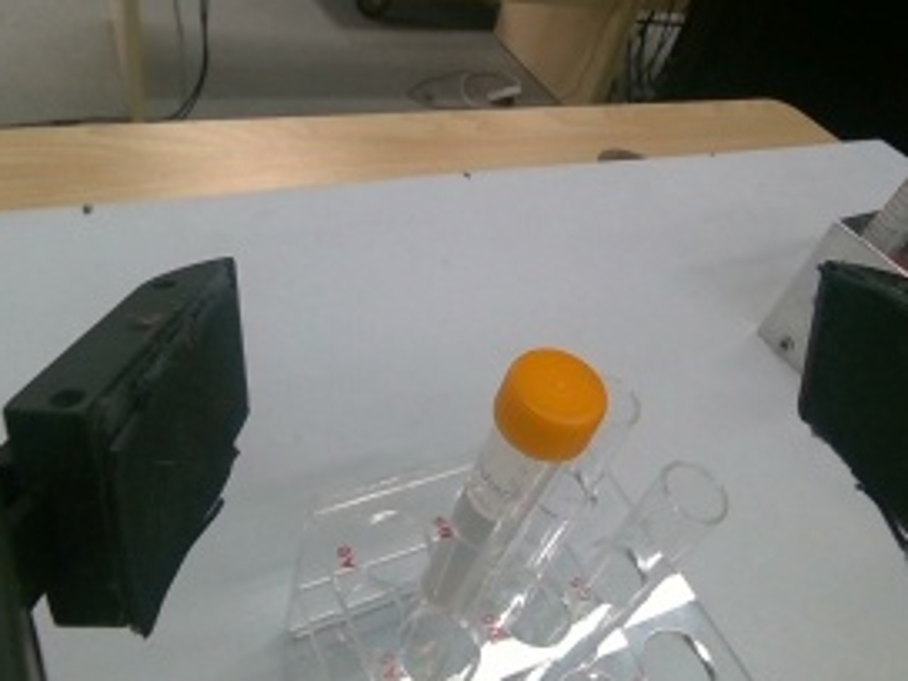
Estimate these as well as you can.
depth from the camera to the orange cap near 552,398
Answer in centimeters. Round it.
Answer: The depth of the orange cap near 552,398 is 14 centimeters.
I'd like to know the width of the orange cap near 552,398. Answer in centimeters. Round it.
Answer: The physical width of the orange cap near 552,398 comes out to 2 centimeters.
